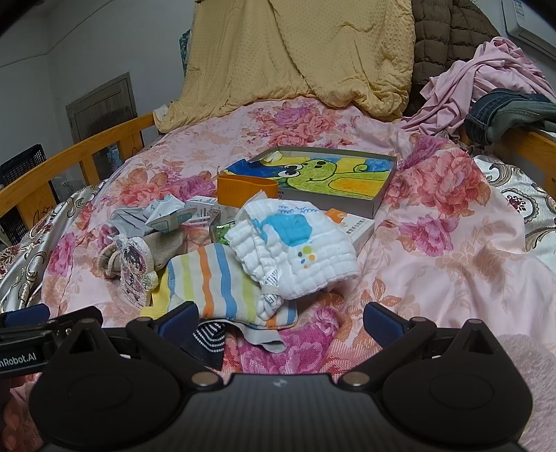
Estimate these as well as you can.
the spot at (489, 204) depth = 275 mm
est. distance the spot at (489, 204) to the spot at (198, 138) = 827 mm
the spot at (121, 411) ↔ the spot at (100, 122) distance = 2339 mm
